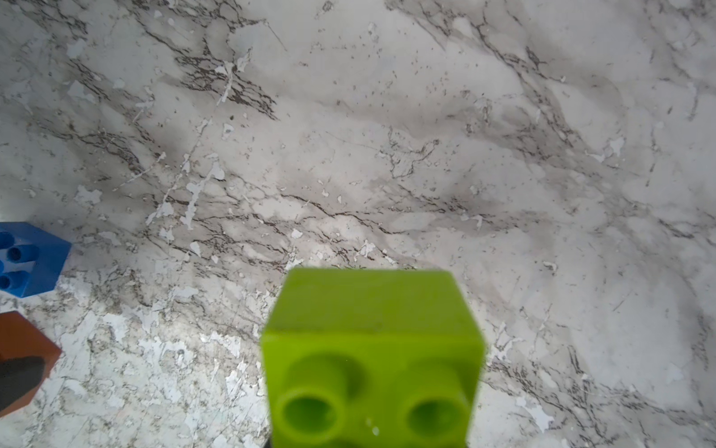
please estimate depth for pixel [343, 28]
around 19.9 centimeters
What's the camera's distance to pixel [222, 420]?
around 19.7 centimeters
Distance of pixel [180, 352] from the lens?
around 19.4 centimeters
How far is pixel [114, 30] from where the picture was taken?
around 18.8 centimeters
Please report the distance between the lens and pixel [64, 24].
around 18.6 centimeters
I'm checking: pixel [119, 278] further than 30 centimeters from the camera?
no
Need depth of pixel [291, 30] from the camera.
around 19.6 centimeters
